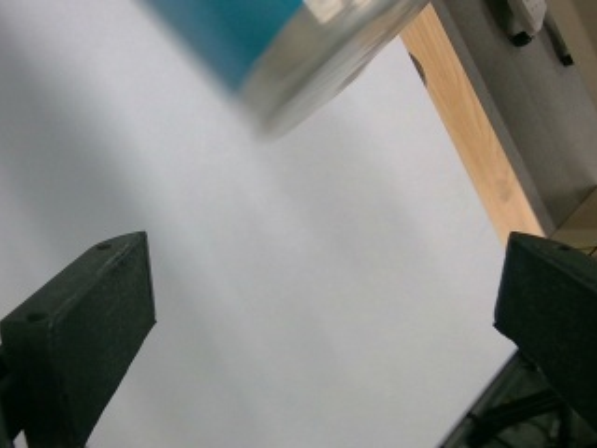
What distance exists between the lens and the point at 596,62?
1.088m

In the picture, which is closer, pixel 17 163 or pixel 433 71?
pixel 17 163

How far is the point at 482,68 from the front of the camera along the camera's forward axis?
1412mm

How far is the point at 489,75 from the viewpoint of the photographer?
1.422 meters

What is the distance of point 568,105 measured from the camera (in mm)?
1647

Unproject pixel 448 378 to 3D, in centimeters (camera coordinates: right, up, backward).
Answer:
(11.1, -11.4, -30.0)

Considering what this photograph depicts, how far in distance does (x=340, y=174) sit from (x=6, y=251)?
0.200m

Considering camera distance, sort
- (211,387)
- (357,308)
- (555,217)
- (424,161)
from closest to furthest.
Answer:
(211,387)
(357,308)
(424,161)
(555,217)

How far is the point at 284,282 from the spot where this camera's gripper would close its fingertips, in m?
0.140

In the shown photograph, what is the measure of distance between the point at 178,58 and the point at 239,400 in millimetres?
203

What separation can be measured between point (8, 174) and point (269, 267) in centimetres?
14.3

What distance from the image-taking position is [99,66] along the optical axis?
0.220 metres

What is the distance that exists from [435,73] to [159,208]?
30.2 centimetres

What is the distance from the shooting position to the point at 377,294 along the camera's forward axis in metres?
0.282

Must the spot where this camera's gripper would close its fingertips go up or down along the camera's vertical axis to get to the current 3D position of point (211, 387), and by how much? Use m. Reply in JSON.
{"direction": "down", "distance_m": 0.081}

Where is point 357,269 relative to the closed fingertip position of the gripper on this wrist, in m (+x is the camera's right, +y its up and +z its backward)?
(0.033, -0.025, -0.166)

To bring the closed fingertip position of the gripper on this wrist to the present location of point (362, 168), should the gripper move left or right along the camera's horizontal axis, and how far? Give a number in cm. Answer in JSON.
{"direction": "right", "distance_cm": 4.0}

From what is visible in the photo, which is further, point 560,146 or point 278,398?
point 560,146

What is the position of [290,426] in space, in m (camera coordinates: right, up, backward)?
(-0.005, -0.117, -0.233)

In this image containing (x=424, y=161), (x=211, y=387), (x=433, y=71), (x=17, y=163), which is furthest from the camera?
(x=433, y=71)

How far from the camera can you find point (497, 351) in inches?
13.04

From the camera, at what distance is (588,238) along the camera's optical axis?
127.4 centimetres

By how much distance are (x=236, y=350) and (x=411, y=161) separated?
19.9 cm

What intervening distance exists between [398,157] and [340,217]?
0.078 meters

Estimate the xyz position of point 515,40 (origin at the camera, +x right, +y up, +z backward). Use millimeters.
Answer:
(824, 697, -1543)

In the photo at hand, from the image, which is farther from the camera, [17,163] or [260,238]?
[260,238]

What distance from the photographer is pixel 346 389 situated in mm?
256
